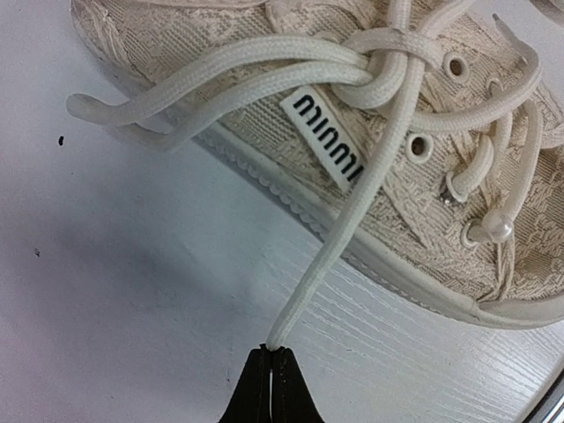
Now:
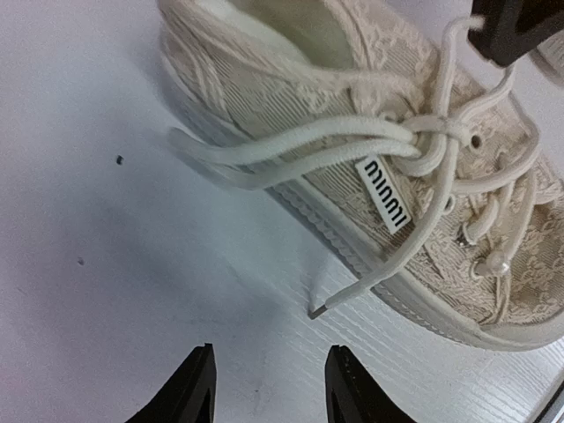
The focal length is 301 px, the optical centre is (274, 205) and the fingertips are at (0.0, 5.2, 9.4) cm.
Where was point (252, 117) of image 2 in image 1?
[153, 63]
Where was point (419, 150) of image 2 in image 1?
[370, 74]
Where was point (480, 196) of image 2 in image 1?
[468, 138]
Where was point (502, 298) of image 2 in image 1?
[505, 269]
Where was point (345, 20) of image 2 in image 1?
out of view
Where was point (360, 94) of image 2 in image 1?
[279, 10]
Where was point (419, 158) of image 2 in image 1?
[368, 83]
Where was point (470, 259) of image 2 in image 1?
[460, 221]
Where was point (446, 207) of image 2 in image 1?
[421, 152]
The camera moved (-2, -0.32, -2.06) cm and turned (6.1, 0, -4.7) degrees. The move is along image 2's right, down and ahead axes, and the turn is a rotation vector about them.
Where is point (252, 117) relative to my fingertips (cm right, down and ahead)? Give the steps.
Same point in image 1: (153, 63)
Lens distortion: too large to triangulate
Estimated depth: about 8.8 cm
Right of the camera: about -0.7 cm
Down from the camera: about -2.7 cm
Offset = (right, down, depth) - fingertips = (-0.7, -2.7, 8.8) - (0.0, 5.2, 9.4) = (-0.7, -7.9, -0.6) cm
If I closed now, would that point be between the fingertips? no
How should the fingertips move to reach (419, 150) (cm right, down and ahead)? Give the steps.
Same point in image 1: (370, 74)
Lens distortion: too large to triangulate
Estimated depth: about 8.0 cm
Right of the camera: about 4.2 cm
Down from the camera: about -1.6 cm
Offset = (right, down, depth) - fingertips = (4.2, -1.6, 8.0) - (0.0, 5.2, 9.4) = (4.2, -6.8, -1.4) cm
If I closed now, would that point be between the fingertips? no
